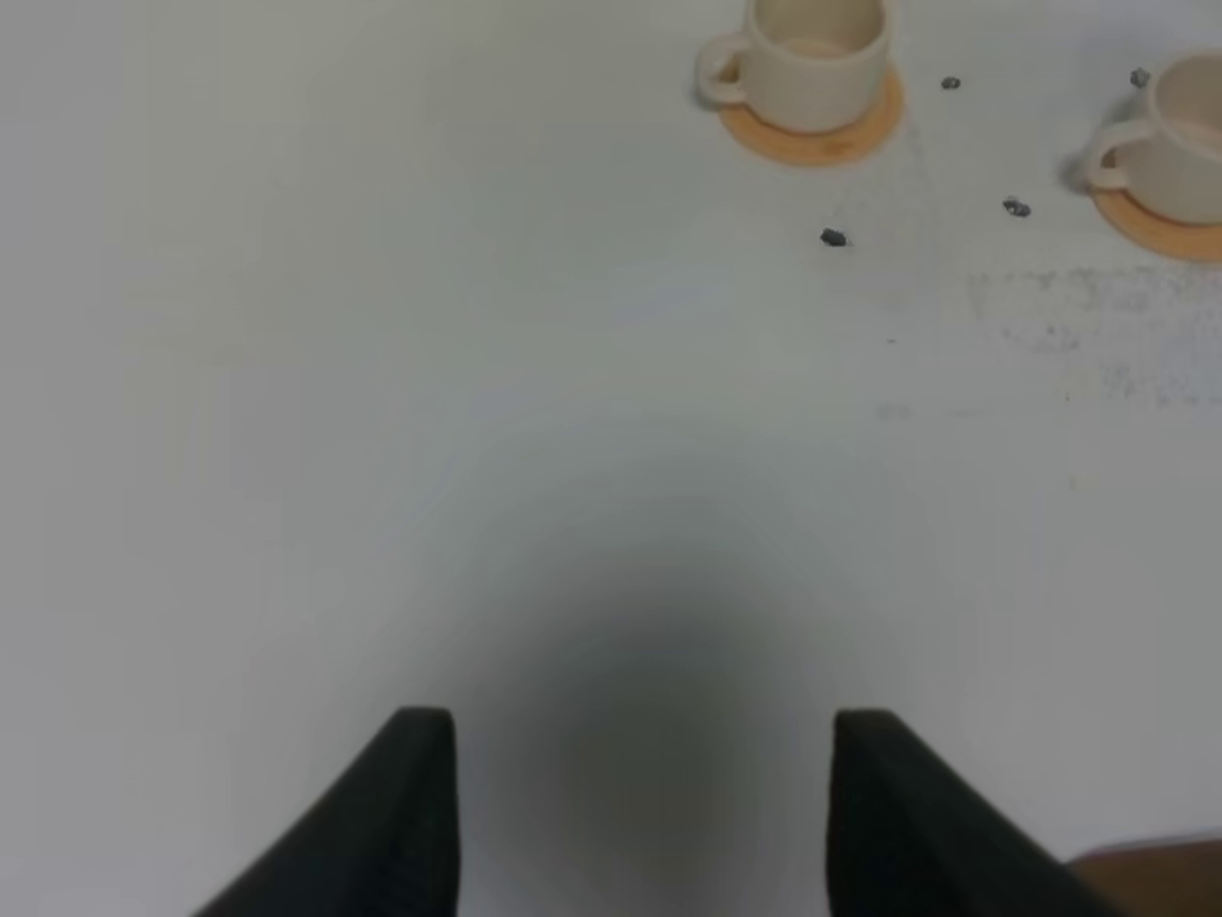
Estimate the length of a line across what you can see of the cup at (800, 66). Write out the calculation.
Physical span ≈ 7.3 cm
Edges: (697, 66), (886, 66)
Apparent span = 886 − 697 = 189 px
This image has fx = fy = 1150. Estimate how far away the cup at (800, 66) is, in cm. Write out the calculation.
Depth = focal length × physical span / apparent span = 1150 × 7.3 / 189 = 44.4 cm
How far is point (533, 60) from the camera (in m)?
0.487
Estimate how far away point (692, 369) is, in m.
0.408
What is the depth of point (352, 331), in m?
0.416
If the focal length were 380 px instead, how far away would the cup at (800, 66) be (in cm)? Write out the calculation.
Depth = focal length × physical span / apparent span = 380 × 7.3 / 189 = 14.7 cm
